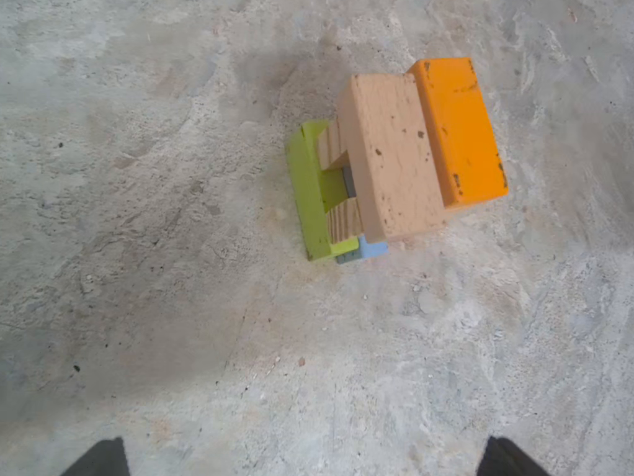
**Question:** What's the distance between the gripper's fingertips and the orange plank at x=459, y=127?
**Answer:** approximately 13.3 cm

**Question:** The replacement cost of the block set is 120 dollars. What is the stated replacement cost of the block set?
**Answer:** The stated replacement cost is 120 dollars.

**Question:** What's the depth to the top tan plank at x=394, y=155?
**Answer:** approximately 15.7 cm

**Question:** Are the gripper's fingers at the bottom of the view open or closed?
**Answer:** Open

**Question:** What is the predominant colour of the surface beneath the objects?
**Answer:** Grey

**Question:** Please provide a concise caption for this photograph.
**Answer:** Stacked wooden blocks on a mottled surface

